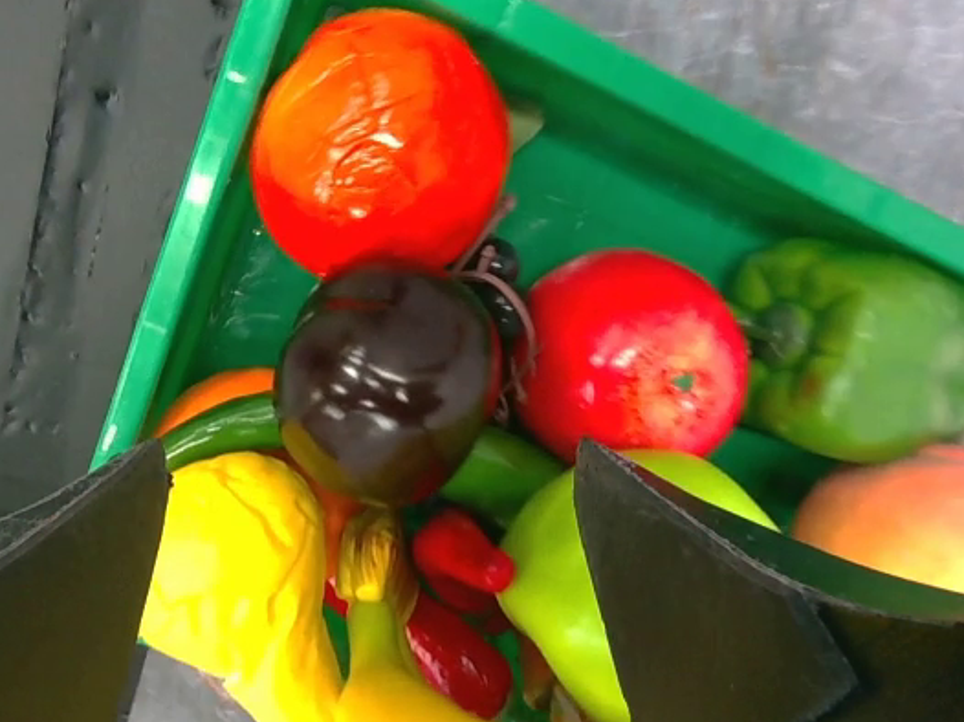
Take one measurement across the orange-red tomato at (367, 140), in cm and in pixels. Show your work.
Actual size ≈ 7.2 cm
Edges: (249, 152), (507, 128)
Size in pixels = √((507 − 249)² + (152 − 128)²) = 259 px
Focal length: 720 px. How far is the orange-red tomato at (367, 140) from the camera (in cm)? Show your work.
Distance from the camera = focal length × actual size ÷ size in pixels = 720 × 7.2 ÷ 259 = 20.0 cm
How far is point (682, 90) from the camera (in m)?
0.195
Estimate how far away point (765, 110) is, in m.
0.258
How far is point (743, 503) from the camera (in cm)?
18.4
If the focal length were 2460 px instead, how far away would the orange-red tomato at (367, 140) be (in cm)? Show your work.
Distance from the camera = focal length × actual size ÷ size in pixels = 2460 × 7.2 ÷ 259 = 68.4 cm
